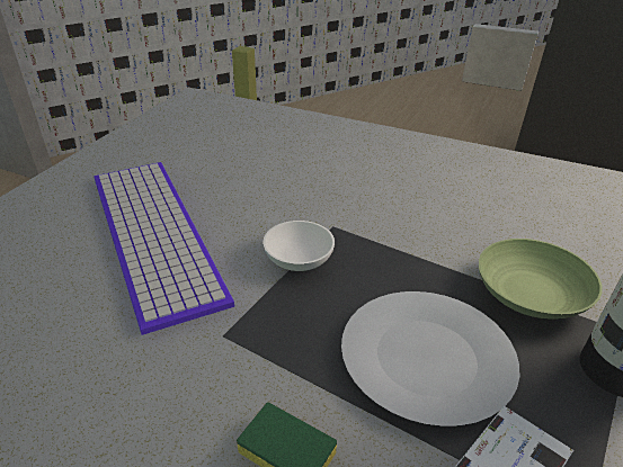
As seen in the photo, which lies farther from the camera: the bowl at column 539, row 278 or the sponge at column 287, row 447?
Answer: bowl
Quick one: the spot at column 523, row 454 nearer the lens than the spot at column 397, row 340? (yes/no)
Answer: yes
distance from camera to the spot at column 197, row 238? (in millimetres) A rough figure will do.
Answer: 822
Estimate the depth separation of the spot at column 213, row 307 relative to the spot at column 323, row 403. (in millimetres) A rough figure will do.
Answer: 105
camera to the spot at column 311, row 241 distance pls
(in millimetres) A rough figure will do.
Answer: 825
What's the camera depth reading for the spot at column 166, row 197? (in millimetres) A rough figure will do.
Answer: 911
